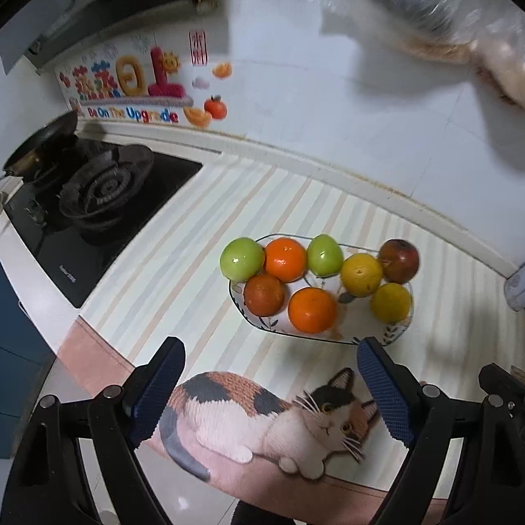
If this photo were printed on thin paper and held up to a light, would the printed cat look to the right or left of the brown fruit at (399, 256) when seen from the front?
Options: left | right
=> left
Looking from the camera, where would a wedge on the brown fruit at (399, 256) stop it from drifting sideways into the printed cat, right or left?
Options: right | left
=> left
Suppose the picture is drawn on a screen starting at its bottom row. Which shows up first, the printed cat or the brown fruit at (399, 256)?
Options: the printed cat | the brown fruit
=> the printed cat
Using the usual image convention with the origin at the top-left corner, which has a smaller row index: the printed cat or the green apple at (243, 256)?
Options: the printed cat | the green apple
=> the green apple
